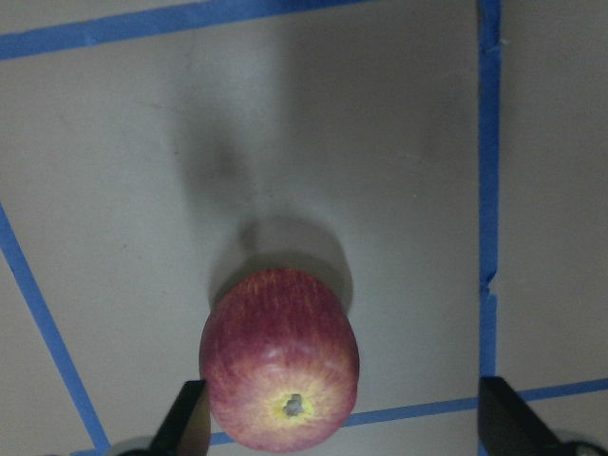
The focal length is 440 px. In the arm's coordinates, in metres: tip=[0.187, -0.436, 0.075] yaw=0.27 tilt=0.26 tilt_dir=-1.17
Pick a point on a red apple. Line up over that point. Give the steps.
Red apple: at (279, 360)
Where the gripper would land: (333, 340)
Gap right in the picture ≈ -0.023 m
Gap up in the picture ≈ -0.003 m
Picture right, in the arm's axes = (cos(yaw), sin(yaw)) = (cos(0.27), sin(0.27)) = (0.964, 0.267)
Picture up, in the arm's axes = (-sin(yaw), cos(yaw)) = (-0.267, 0.964)
Move = gap right × picture right + gap up × picture up = -0.023 × (0.964, 0.267) + (-0.003) × (-0.267, 0.964) = (-0.021, -0.009) m
New position = tip + move = (0.187, -0.436) + (-0.021, -0.009) = (0.166, -0.445) m
Length of the move = √((-0.021)² + (-0.009)²) = 0.023 m
Lined up to begin with (within 0.02 m)? 0.023 ≥ 0.02, so no
